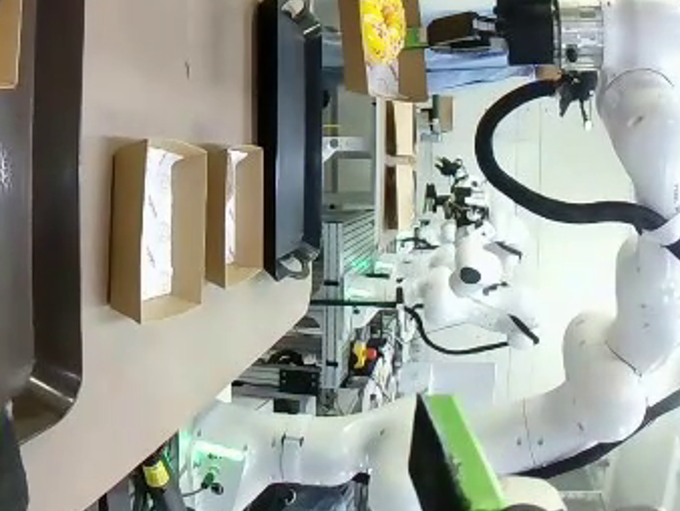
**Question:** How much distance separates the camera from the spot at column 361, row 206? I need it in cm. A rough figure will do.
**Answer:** 297 cm.

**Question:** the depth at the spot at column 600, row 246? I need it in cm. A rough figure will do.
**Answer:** 439 cm.

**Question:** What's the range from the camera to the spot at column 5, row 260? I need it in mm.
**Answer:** 398 mm.

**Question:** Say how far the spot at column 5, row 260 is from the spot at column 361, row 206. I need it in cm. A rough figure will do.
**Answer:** 260 cm.

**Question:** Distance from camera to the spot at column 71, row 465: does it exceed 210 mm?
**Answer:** Yes.

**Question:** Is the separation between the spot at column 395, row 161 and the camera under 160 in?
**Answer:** Yes.

